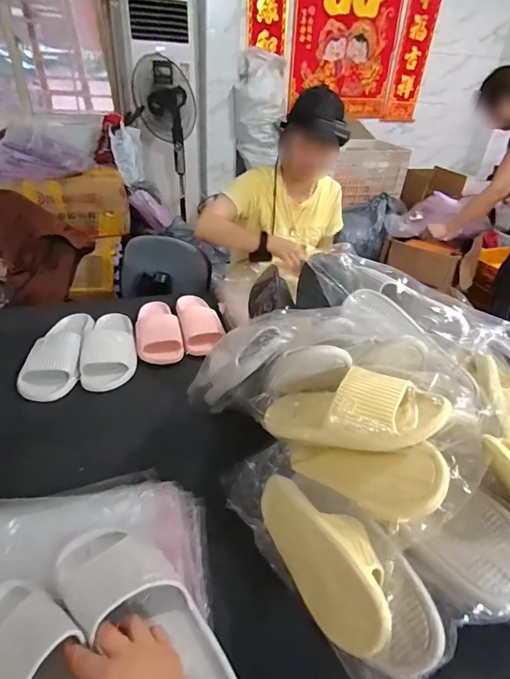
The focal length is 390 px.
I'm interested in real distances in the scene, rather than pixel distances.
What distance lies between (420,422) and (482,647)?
10.75 inches

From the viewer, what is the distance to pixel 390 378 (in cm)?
51.7

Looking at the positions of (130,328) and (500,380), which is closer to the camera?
(500,380)

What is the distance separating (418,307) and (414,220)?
1622mm

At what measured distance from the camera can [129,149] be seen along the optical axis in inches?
96.48

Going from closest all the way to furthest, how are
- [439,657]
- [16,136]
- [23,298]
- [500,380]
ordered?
[439,657] → [500,380] → [23,298] → [16,136]

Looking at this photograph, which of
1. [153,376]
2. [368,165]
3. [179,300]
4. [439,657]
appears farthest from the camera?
[368,165]

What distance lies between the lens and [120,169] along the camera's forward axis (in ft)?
8.369

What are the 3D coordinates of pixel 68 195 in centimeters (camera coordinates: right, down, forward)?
(-105.5, -81.7, 220.6)

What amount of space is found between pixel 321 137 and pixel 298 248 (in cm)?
30.5

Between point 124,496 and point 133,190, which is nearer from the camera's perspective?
point 124,496

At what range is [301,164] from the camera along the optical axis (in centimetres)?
115.0

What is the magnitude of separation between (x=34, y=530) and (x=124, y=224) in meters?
2.294

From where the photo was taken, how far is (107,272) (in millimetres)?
2257

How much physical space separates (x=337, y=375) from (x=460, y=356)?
0.815 feet

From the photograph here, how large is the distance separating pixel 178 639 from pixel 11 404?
1.746 feet

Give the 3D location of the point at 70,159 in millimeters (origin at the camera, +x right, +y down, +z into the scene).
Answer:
(-1017, -989, 2141)

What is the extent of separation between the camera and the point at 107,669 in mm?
350

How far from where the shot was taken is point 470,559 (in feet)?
1.388

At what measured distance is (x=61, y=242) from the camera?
1413mm

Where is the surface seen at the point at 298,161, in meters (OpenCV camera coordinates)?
(0.128, -0.523, 1.145)

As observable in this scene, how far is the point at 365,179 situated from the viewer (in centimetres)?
256.8

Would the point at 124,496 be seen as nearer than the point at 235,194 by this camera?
Yes
